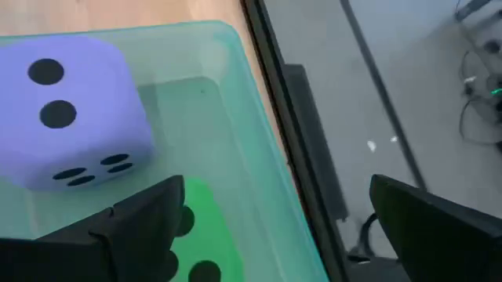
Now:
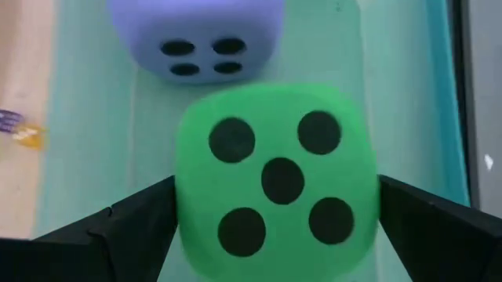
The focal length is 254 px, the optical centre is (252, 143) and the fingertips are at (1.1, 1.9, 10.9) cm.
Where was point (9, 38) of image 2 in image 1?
out of view
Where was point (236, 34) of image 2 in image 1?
[119, 152]
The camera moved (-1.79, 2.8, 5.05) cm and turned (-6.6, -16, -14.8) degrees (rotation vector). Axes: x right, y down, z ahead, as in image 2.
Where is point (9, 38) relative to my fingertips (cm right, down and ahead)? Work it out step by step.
Same point in image 1: out of view, so can't triangulate
Depth ≈ 17.8 cm
Right of the camera ≈ -17.2 cm
Down from the camera ≈ -7.4 cm
From the fingertips = (right, down, depth) - fingertips = (-17.2, -7.4, 17.8) - (1.1, 1.9, 10.9) = (-18.3, -9.3, 6.9) cm
Between the fingers? no
